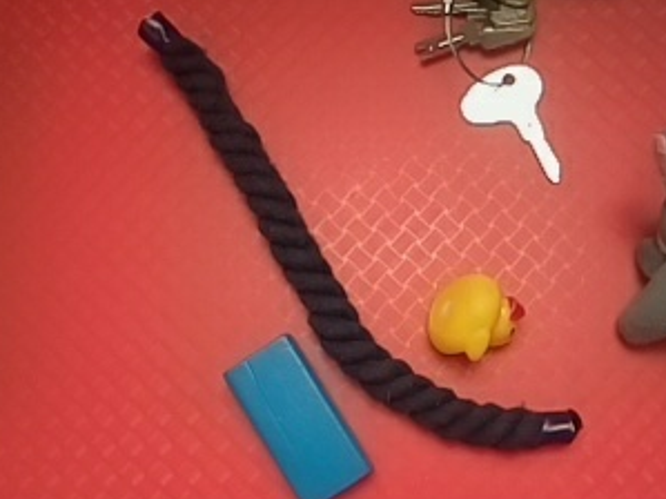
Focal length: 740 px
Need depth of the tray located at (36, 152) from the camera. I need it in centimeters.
About 34.2 cm.

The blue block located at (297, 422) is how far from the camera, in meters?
Close to 0.290 m.

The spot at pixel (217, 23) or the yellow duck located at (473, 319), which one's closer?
Looks like the yellow duck located at (473, 319).

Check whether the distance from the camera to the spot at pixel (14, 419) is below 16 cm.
nope

